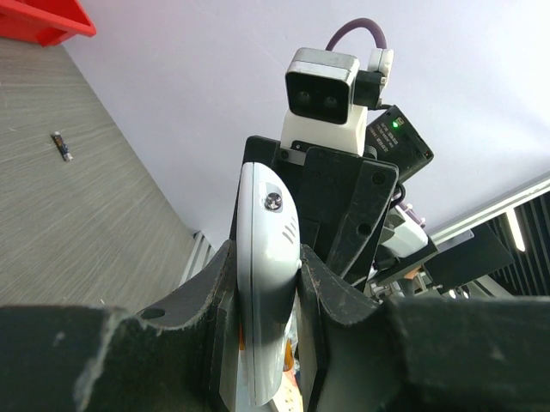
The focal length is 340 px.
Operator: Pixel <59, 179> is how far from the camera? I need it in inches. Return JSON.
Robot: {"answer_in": 17.0}
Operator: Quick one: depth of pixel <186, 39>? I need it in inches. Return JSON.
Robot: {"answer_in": 25.9}
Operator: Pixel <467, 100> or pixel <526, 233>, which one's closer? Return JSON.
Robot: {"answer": "pixel <467, 100>"}
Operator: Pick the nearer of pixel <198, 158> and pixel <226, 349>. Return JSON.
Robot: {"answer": "pixel <226, 349>"}
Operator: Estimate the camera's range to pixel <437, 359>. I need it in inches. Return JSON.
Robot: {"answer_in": 1.2}
